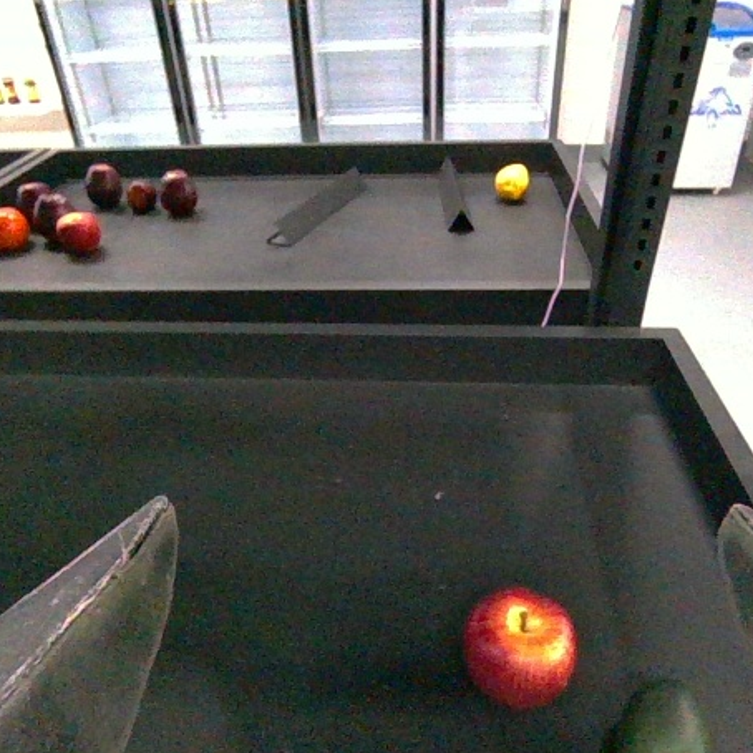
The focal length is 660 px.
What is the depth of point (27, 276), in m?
1.132
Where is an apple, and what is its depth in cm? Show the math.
Location: (521, 646)
Opposite edges: (463, 648), (576, 648)
Apparent span = 576 − 463 = 113 px
Physical span ≈ 8.0 cm
Depth = focal length × physical span ÷ apparent span = 660 × 8.0 ÷ 113 = 46.7 cm
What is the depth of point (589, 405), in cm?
79.3
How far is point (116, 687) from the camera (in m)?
0.083
